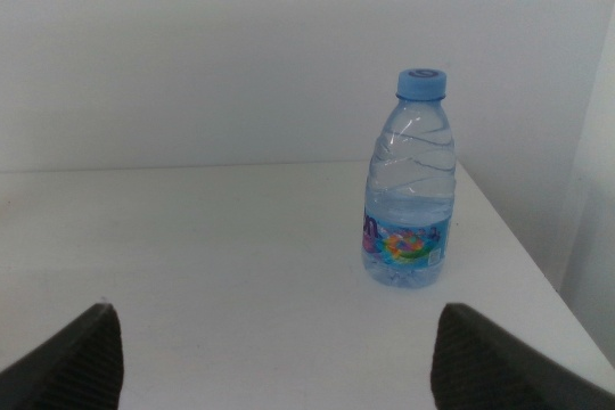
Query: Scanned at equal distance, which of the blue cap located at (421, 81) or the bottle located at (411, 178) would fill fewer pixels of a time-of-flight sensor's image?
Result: the blue cap
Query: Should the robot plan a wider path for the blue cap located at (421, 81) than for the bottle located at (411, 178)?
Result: no
